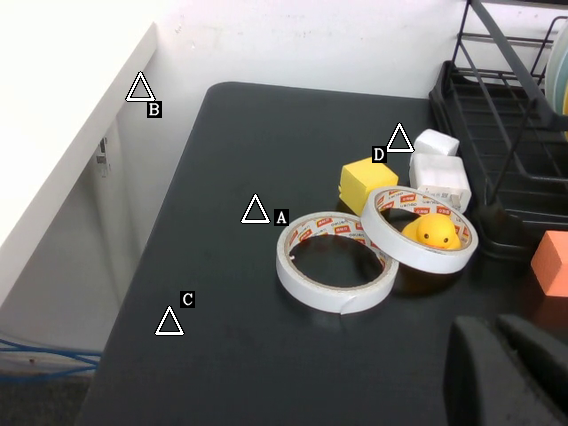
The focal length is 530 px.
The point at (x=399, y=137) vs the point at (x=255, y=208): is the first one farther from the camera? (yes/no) yes
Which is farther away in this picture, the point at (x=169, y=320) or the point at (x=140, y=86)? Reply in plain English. The point at (x=140, y=86) is further away.
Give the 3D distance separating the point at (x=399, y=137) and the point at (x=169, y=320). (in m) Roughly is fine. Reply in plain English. Close to 0.34 meters.
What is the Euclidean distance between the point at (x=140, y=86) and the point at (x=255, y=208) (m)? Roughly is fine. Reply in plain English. Around 0.33 meters, point to point.
